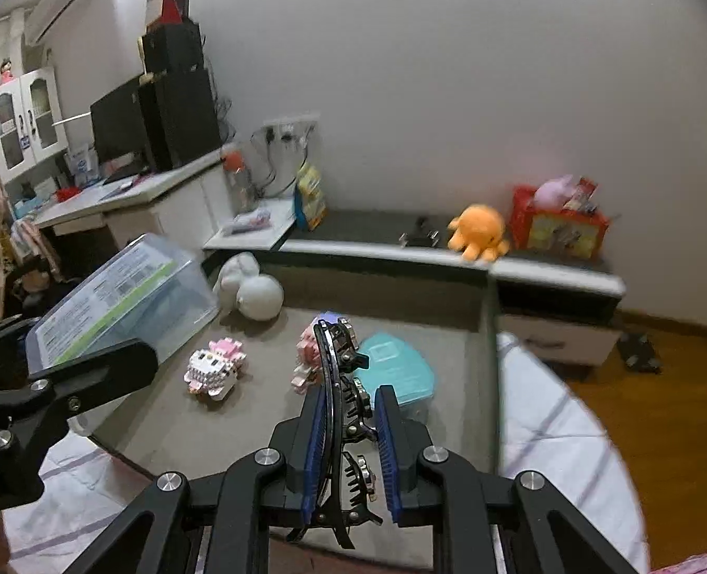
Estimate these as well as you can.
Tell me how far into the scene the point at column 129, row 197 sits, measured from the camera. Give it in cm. 83.5 cm.
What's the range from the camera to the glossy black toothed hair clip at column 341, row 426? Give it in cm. 10.4 cm.
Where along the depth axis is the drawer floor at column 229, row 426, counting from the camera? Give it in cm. 21.2 cm.
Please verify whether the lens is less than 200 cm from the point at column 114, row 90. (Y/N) Y.
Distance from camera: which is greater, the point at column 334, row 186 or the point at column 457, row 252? The point at column 334, row 186.
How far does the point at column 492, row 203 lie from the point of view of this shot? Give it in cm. 113.5 cm.
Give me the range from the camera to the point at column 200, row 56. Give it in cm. 91.5 cm.
